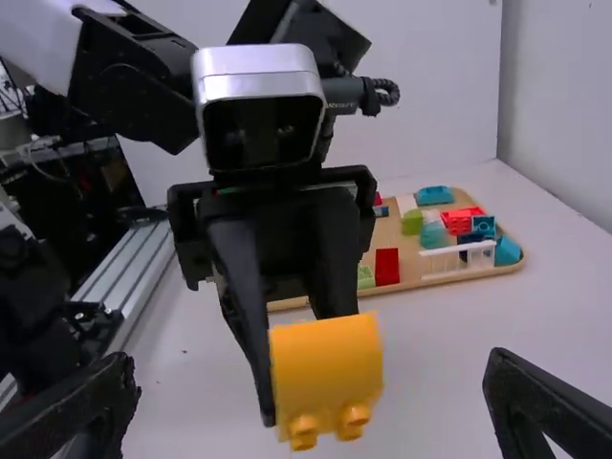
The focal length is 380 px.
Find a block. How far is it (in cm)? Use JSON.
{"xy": [327, 368], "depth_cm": 10.5}
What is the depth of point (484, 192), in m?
0.684
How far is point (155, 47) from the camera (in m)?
0.216
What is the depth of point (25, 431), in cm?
6.1
